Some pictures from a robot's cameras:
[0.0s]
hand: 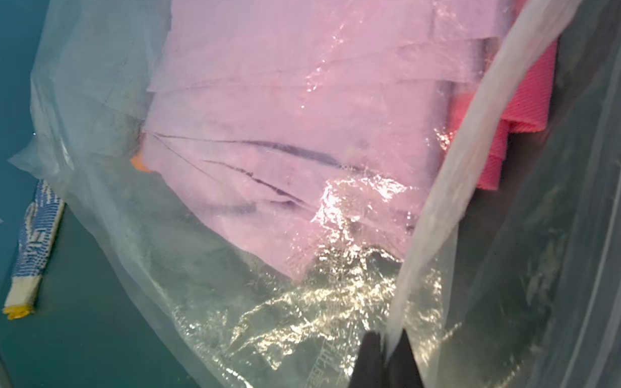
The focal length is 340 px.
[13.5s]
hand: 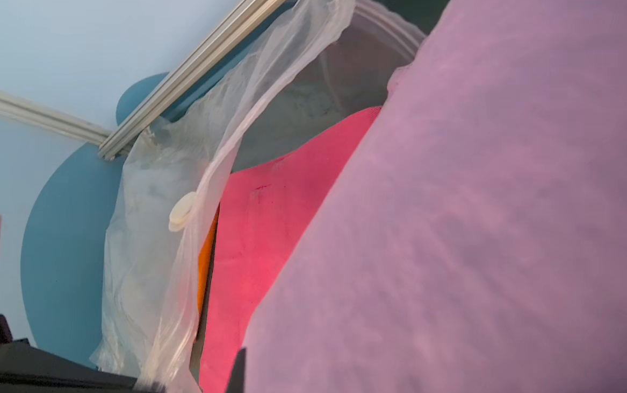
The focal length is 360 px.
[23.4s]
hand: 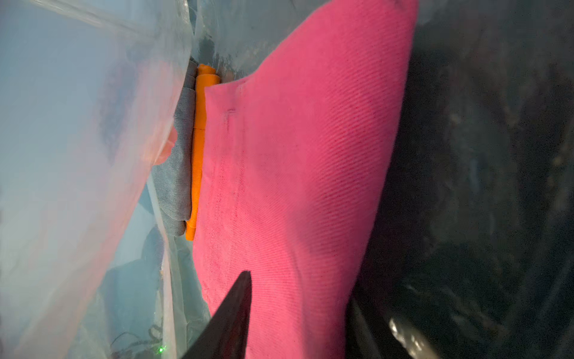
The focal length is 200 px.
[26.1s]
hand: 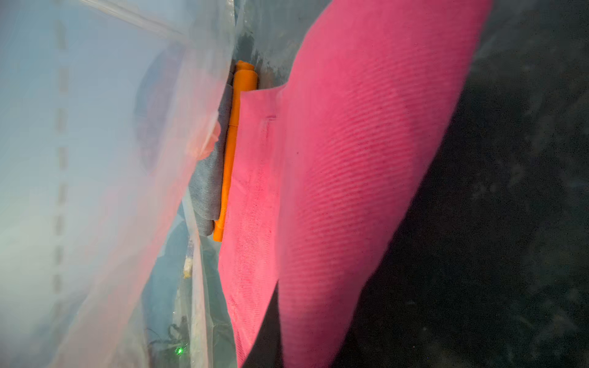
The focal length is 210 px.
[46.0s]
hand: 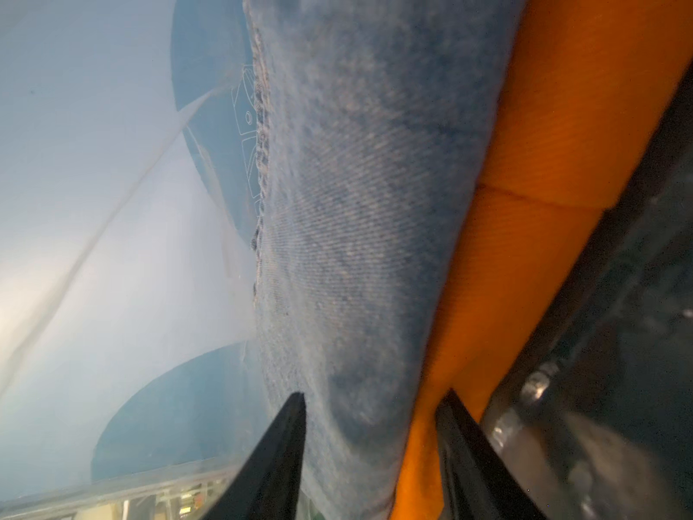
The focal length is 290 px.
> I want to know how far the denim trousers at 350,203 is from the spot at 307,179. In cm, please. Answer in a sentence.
As the crow flies, the denim trousers at 350,203 to the spot at 307,179 is 1.9 cm.
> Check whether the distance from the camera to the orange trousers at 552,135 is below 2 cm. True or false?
false
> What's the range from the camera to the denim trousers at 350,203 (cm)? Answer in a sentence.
Looking through the camera, the denim trousers at 350,203 are about 6.9 cm away.
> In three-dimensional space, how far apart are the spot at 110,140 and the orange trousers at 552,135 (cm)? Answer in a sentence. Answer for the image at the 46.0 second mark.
The estimated distance from the orange trousers at 552,135 to the spot at 110,140 is 54.1 cm.
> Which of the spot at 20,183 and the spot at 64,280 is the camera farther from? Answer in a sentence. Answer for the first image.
Of the spot at 20,183 and the spot at 64,280, the one with the larger depth is the spot at 20,183.
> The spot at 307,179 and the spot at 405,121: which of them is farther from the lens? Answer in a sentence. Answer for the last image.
Between the spot at 307,179 and the spot at 405,121, the object deeper in the scene is the spot at 307,179.
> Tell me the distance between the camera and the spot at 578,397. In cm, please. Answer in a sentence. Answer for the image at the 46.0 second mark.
In camera coordinates, the spot at 578,397 has a depth of 7.2 cm.
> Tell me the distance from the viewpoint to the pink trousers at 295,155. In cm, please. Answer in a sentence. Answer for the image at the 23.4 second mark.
The estimated depth of the pink trousers at 295,155 from the camera is 10.1 cm.
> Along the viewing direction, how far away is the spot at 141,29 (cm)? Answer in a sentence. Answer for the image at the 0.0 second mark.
From the look of it, the spot at 141,29 is 29.1 cm from the camera.
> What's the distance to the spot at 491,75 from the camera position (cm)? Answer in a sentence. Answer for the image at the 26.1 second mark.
The z-distance from the camera to the spot at 491,75 is 7.4 cm.
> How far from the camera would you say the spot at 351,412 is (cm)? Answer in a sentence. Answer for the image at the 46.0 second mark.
The depth at the spot at 351,412 is 9.9 cm.
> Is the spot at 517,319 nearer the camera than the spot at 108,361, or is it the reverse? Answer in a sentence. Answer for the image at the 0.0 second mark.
For the spot at 517,319 versus the spot at 108,361, closer to the camera is the spot at 517,319.
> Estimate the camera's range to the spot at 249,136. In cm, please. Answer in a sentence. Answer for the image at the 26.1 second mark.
Looking through the camera, the spot at 249,136 is about 20.1 cm away.
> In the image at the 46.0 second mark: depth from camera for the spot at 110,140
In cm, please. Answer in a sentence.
The camera is separated from the spot at 110,140 by 42.2 cm.
